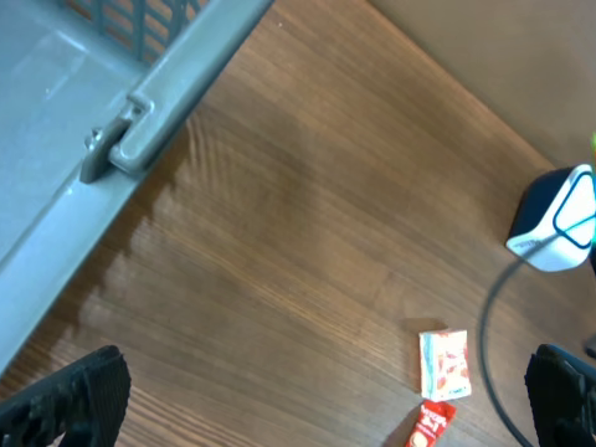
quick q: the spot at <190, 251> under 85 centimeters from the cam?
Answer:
yes
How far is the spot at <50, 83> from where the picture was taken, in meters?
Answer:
It's roughly 0.380 meters from the lens.
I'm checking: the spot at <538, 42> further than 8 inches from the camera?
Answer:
yes
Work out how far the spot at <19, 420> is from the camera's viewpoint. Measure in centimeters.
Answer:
About 6.8 centimeters from the camera.
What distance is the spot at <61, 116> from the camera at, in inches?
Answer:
About 14.9 inches from the camera.
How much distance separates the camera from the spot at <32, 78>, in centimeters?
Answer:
Roughly 37.7 centimeters from the viewpoint.
